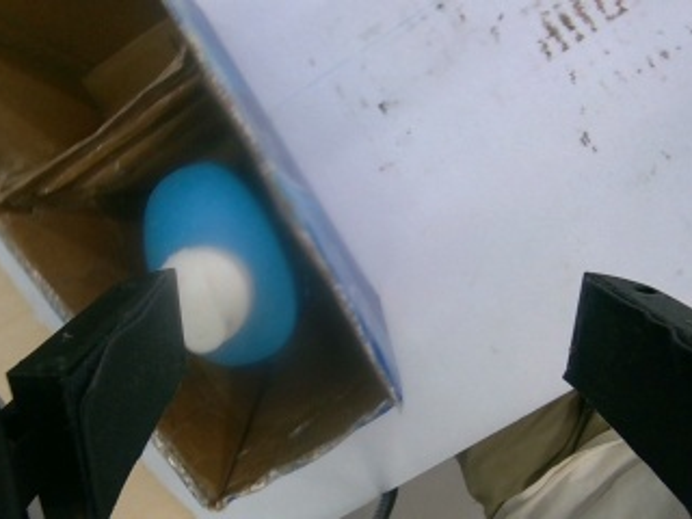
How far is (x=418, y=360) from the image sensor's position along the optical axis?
1.181ft

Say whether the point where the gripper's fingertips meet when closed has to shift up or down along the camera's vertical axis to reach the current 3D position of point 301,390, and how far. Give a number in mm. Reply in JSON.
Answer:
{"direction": "down", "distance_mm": 68}

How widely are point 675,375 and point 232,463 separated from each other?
8.03 inches

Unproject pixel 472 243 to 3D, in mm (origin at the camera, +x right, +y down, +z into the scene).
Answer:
(92, -12, 347)

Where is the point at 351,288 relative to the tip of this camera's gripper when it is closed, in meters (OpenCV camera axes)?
(-0.003, 0.006, 0.103)

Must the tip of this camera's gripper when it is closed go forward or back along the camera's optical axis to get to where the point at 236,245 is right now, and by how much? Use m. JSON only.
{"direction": "forward", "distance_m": 0.056}

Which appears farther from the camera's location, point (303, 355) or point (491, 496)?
point (491, 496)

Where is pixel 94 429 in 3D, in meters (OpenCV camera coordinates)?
(-0.035, 0.024, 0.064)

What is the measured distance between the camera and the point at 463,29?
32.2 centimetres

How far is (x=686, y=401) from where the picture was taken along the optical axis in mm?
69

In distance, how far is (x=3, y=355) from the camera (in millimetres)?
374

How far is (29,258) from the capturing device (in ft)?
0.588

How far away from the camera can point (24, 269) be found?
0.177m

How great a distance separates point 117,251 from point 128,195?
0.051m

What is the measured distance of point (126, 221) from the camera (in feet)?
0.855

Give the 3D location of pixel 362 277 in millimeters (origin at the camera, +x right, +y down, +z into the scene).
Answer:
(11, 13, 335)

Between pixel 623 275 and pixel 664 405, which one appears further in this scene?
pixel 623 275

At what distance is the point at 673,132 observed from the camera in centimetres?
33.7

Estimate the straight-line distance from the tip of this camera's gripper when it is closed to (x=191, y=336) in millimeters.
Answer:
66

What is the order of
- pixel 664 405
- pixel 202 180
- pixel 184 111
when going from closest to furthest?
pixel 664 405, pixel 202 180, pixel 184 111

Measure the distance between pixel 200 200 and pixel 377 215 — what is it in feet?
0.590

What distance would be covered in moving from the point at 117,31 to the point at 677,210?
0.405 meters

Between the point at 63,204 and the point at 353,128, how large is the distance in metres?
0.192

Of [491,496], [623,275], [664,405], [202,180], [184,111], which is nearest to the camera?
[664,405]

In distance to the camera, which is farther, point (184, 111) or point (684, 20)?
point (684, 20)

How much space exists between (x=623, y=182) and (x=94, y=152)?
1.115 feet

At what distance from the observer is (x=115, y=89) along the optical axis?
317 millimetres
